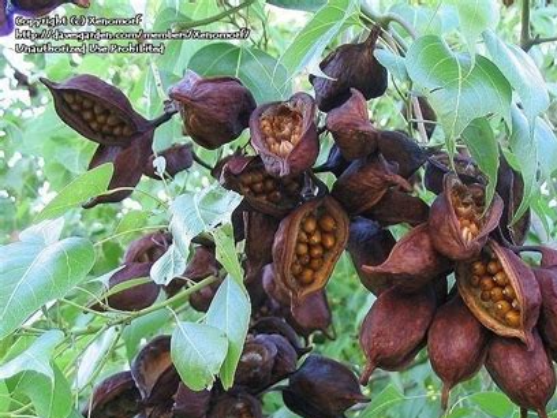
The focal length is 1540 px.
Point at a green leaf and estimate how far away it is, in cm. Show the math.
Pixel: (458, 85)
Opposite edges: (410, 48), (508, 122)
Span in the image = √((508 − 410)² + (122 − 48)²) = 123 px
Real span ≈ 6.6 cm
Depth = focal length × real span ÷ span in the image = 1540 × 6.6 ÷ 123 = 82.6 cm
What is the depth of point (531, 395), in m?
0.838
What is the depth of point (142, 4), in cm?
119.3
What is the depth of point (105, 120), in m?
0.986
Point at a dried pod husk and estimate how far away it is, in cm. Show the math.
Pixel: (455, 344)
Opposite edges: (445, 409), (459, 295)
Span in the image = √((459 − 445)² + (409 − 295)²) = 115 px
Real span ≈ 6.2 cm
Depth = focal length × real span ÷ span in the image = 1540 × 6.2 ÷ 115 = 83.0 cm
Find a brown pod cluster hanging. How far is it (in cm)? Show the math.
Pixel: (97, 109)
Opposite edges: (41, 79), (149, 153)
Span in the image = √((149 − 41)² + (153 − 79)²) = 131 px
Real span ≈ 8.3 cm
Depth = focal length × real span ÷ span in the image = 1540 × 8.3 ÷ 131 = 97.6 cm
